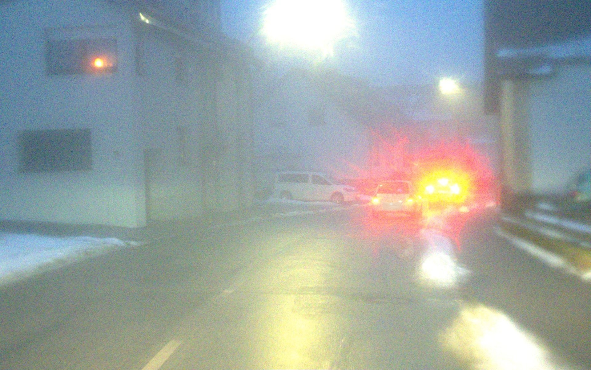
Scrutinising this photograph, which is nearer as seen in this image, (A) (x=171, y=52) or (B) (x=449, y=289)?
(B) (x=449, y=289)

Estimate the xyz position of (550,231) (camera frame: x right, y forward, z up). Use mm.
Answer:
(4479, 18414, -861)

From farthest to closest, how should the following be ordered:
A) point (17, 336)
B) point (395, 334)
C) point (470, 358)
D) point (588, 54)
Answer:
point (588, 54) > point (395, 334) > point (17, 336) > point (470, 358)

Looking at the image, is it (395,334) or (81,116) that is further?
(81,116)

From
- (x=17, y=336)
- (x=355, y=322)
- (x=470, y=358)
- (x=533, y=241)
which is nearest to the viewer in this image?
(x=470, y=358)

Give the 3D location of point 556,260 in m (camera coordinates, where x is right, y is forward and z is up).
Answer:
(4.21, 16.92, -1.26)

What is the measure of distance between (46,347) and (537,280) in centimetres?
765

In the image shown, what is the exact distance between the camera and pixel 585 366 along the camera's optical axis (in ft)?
26.0

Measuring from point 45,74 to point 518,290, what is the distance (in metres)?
18.7

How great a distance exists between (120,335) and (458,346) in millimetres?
3109

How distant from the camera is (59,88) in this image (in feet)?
94.0

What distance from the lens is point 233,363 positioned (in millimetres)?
8385

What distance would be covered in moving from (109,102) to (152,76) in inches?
66.0

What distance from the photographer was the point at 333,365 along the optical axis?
8400mm

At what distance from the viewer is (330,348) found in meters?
9.20

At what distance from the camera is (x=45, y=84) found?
2871 cm

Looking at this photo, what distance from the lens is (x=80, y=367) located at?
26.6ft

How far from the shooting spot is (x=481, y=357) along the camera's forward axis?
850 cm

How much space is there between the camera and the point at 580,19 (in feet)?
104

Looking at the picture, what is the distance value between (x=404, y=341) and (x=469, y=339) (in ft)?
3.33

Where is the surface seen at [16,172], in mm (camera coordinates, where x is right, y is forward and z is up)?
(-7581, 28846, 227)

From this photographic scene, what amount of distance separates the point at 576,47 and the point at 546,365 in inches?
960

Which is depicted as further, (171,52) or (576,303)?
(171,52)
